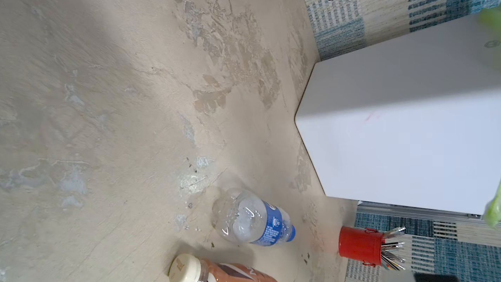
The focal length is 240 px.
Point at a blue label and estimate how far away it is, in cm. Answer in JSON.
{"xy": [275, 219], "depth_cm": 31.3}
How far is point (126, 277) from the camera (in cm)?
21.4
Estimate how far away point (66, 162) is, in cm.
17.8
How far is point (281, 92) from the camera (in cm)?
43.8
